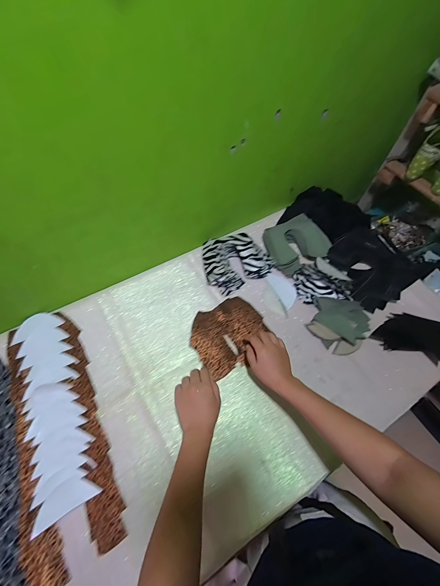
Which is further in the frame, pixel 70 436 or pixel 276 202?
pixel 276 202

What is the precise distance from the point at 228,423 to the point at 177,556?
0.247m

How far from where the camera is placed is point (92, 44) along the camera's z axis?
0.344 metres

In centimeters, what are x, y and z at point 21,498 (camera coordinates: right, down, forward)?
(-34.8, 35.9, 45.1)

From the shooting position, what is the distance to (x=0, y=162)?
38.0 centimetres

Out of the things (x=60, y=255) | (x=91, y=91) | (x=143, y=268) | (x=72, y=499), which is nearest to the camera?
(x=91, y=91)

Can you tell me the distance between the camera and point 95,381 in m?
0.558

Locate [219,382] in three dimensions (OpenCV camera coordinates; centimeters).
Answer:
(0.0, 19.6, 56.3)

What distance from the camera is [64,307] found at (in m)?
0.646

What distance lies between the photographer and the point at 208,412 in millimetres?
447

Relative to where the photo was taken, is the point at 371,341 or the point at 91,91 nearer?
the point at 91,91

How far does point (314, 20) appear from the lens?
0.438 meters

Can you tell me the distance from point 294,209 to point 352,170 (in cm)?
34.8

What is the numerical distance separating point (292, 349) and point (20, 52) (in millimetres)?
685

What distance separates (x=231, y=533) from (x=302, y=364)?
342 millimetres

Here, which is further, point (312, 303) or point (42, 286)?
point (312, 303)

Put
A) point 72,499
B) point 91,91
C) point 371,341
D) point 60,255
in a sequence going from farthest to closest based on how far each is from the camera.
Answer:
1. point 371,341
2. point 60,255
3. point 72,499
4. point 91,91

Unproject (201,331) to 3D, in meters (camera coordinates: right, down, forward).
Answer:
(-0.043, 0.089, 0.599)

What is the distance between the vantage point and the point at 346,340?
613 mm

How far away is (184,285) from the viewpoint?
686 millimetres

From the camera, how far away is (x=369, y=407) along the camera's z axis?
0.566 meters

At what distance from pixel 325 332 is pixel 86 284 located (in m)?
0.612

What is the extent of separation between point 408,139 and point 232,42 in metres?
0.680
